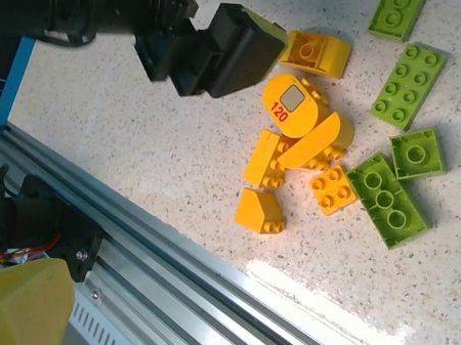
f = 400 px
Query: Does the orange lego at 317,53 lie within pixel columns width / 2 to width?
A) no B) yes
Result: B) yes
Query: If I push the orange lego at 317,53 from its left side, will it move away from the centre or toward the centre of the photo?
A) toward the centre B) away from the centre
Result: B) away from the centre
